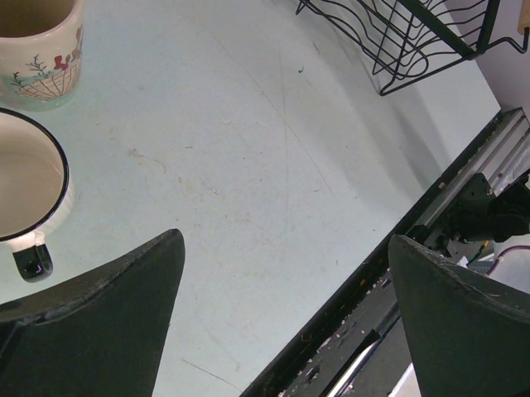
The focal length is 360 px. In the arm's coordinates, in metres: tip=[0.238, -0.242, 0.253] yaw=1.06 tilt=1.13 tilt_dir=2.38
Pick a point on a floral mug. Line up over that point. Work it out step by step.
Floral mug: pixel (26, 58)
Going straight down, the gripper lands at: (177, 257)
Gap right in the image ≈ -0.122 m
Gap up in the image ≈ 0.121 m
Image right, in the arm's axes = (cos(yaw), sin(yaw)) = (cos(1.06), sin(1.06)) = (0.489, 0.872)
Image up, in the arm's axes = (-sin(yaw), cos(yaw)) = (-0.872, 0.489)
Move = gap right * image right + gap up * image up = -0.122 * (0.489, 0.872) + 0.121 * (-0.872, 0.489) = (-0.165, -0.047) m
Target = tip + move = (0.238, -0.242) + (-0.165, -0.047) = (0.073, -0.289) m
Length of the move = sqrt((-0.165)^2 + (-0.047)^2) = 0.172 m
Lined up to begin with (within 0.02 m)? 0.172 >= 0.02, so no
